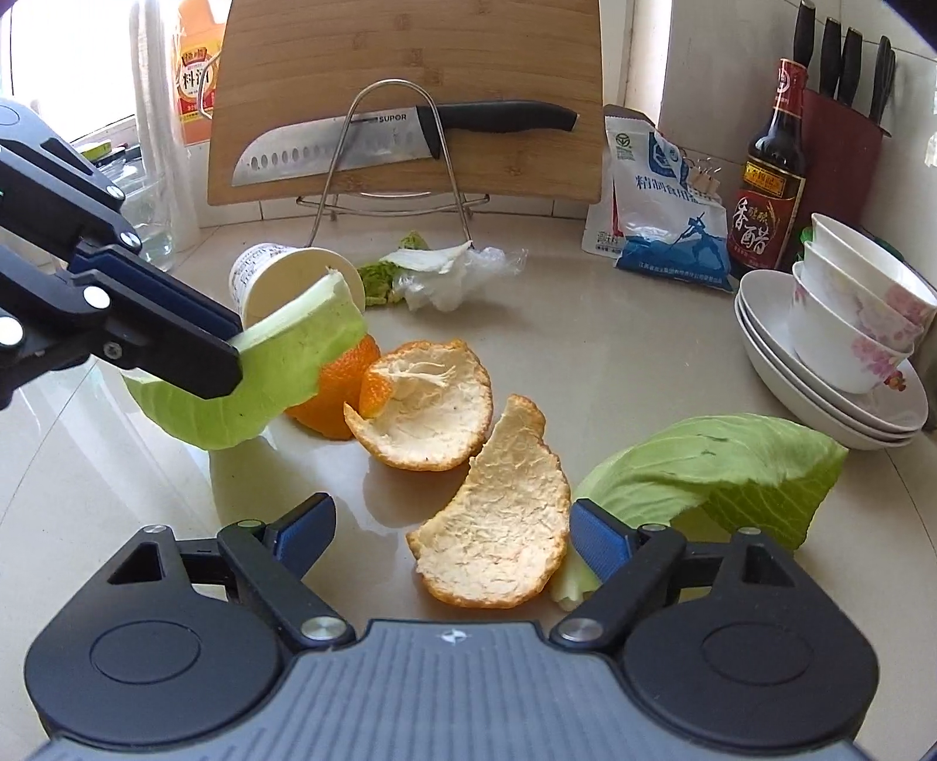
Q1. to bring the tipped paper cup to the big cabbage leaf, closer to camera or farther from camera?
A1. closer

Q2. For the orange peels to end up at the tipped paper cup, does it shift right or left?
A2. left

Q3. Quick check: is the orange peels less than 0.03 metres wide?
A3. No.

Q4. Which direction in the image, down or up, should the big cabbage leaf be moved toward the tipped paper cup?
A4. up

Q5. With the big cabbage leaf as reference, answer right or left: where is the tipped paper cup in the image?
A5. left

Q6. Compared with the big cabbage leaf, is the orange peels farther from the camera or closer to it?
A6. farther

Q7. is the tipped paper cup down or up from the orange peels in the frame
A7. up

